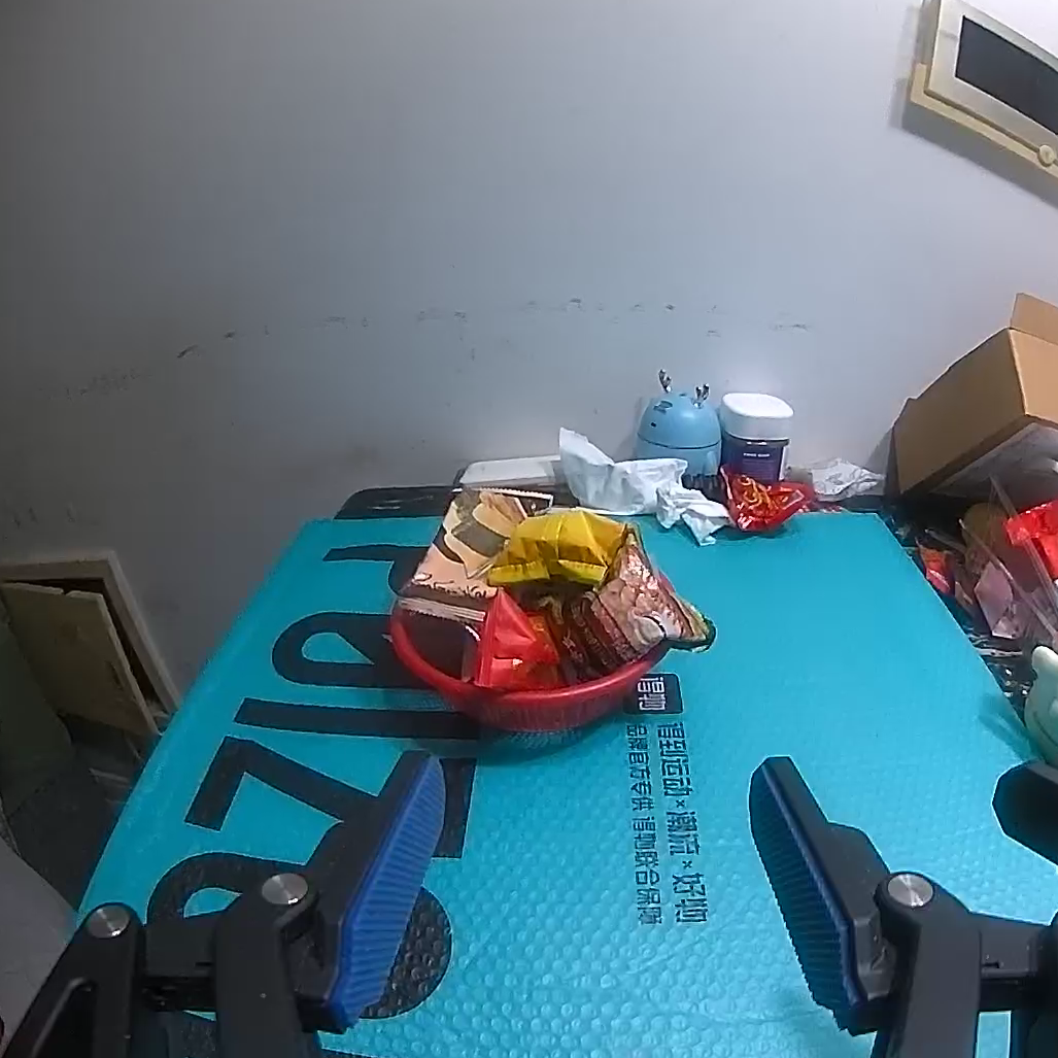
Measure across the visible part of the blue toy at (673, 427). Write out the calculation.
True span ≈ 7.8 cm
Edges: (643, 417), (719, 442)
Apparent span = √((719 − 643)² + (442 − 417)²) = 80 px
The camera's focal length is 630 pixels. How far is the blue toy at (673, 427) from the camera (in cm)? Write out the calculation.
Depth = focal length × true span / apparent span = 630 × 7.8 / 80 = 61.4 cm
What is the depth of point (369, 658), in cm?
43.2
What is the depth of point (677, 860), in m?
0.306
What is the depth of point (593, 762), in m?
0.360
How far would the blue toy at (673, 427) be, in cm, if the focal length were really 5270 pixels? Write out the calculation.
Depth = focal length × true span / apparent span = 5270 × 7.8 / 80 = 513.8 cm
